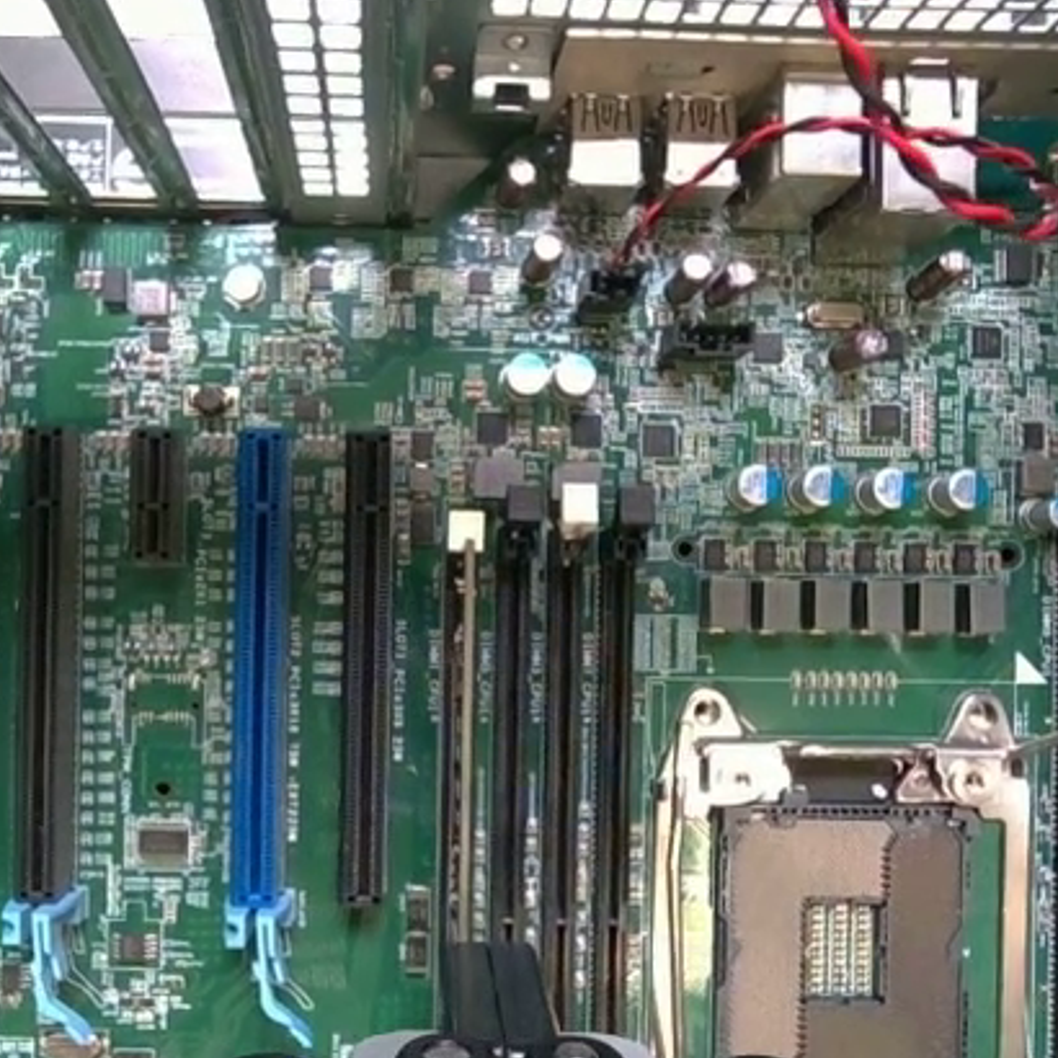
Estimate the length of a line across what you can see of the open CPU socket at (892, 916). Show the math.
True size ≈ 7.6 cm
Opposite edges: (655, 915), (1024, 918)
Size in pixels = √((1024 - 655)² + (918 - 915)²) = 369 px
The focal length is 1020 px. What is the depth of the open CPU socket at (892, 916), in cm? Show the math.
Depth = focal length × true size / size in pixels = 1020 × 7.6 / 369 = 21.0 cm
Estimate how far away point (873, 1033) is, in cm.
20.2
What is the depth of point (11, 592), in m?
0.200
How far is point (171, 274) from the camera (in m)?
0.202
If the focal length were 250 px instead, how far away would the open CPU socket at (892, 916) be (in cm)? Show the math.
Depth = focal length × true size / size in pixels = 250 × 7.6 / 369 = 5.1 cm
